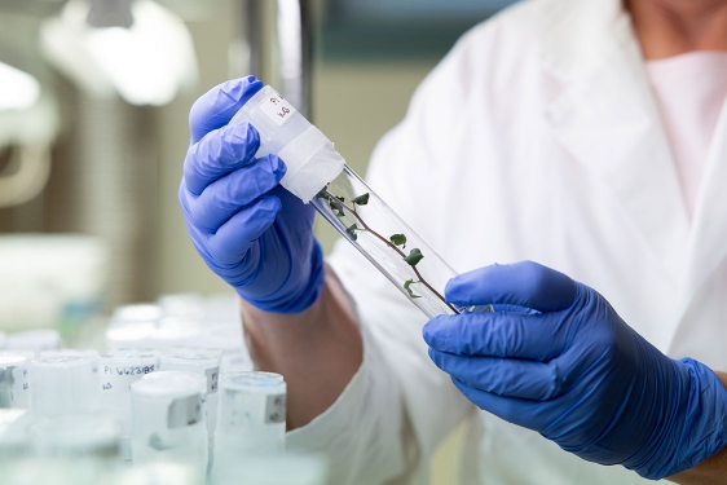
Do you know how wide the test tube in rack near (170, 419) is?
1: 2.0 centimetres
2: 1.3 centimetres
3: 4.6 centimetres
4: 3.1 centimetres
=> 4: 3.1 centimetres
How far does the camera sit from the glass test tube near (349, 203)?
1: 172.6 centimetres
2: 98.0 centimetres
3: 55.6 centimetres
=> 3: 55.6 centimetres
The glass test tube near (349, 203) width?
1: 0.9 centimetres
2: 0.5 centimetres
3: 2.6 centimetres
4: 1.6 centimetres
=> 3: 2.6 centimetres
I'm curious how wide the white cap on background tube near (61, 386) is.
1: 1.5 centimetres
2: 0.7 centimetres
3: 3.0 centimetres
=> 3: 3.0 centimetres
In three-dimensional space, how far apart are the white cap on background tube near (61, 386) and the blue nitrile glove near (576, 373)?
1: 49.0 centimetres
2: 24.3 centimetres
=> 2: 24.3 centimetres
